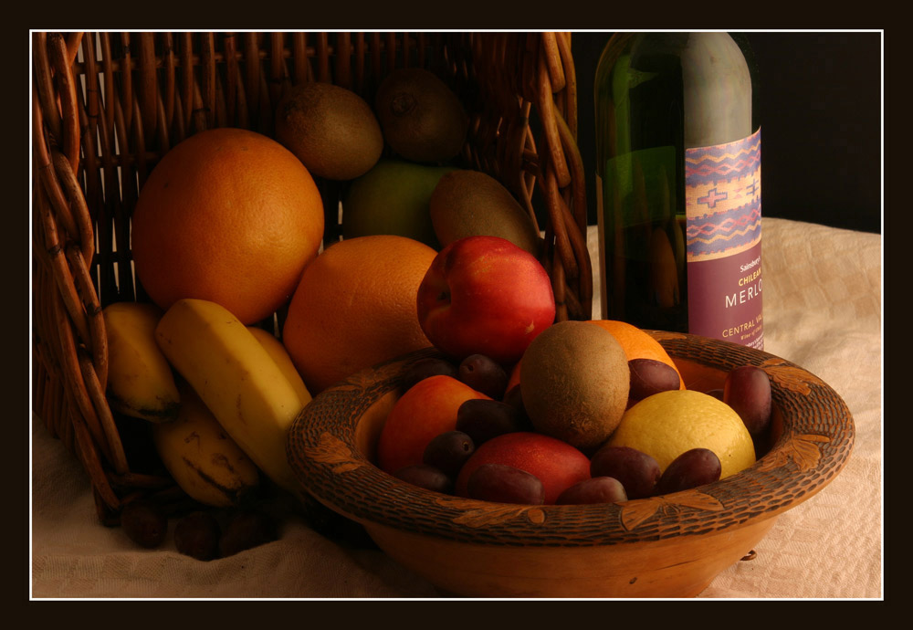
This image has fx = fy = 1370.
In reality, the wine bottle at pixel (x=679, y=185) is 78 mm wide.
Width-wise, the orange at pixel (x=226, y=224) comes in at 90 mm.
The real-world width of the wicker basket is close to 271 mm.
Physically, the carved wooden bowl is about 184 mm in length.
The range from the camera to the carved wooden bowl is 466 mm.
